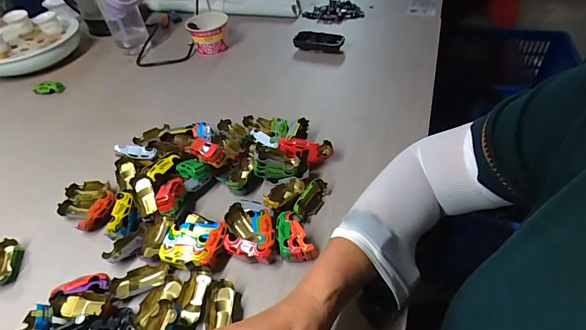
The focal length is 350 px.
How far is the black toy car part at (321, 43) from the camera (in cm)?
75.3
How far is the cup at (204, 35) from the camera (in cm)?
81.4
